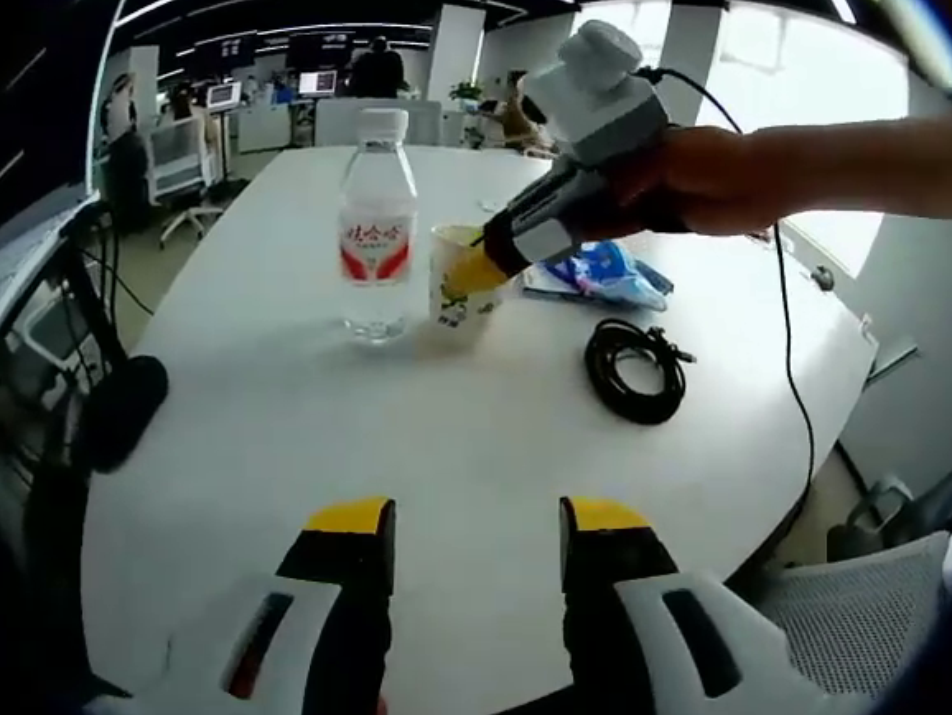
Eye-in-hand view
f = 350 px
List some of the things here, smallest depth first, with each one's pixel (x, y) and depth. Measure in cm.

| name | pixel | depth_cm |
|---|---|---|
| clear plastic water bottle | [378, 211] | 19.5 |
| coiled black cable | [611, 340] | 31.0 |
| blue plastic packet | [603, 269] | 39.7 |
| gray mesh office chair | [336, 121] | 86.7 |
| computer monitor | [323, 83] | 226.0 |
| green potted plant | [468, 94] | 296.4 |

